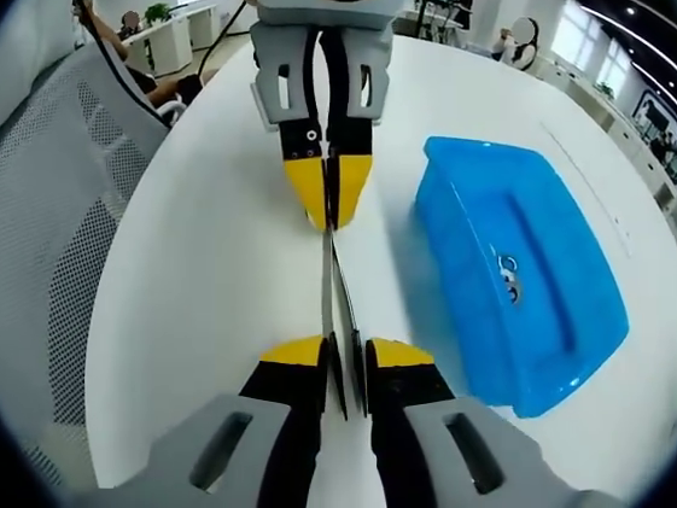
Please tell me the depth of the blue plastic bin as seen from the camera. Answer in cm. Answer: 14.4
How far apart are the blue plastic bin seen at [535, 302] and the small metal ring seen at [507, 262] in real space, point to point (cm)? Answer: 3.9
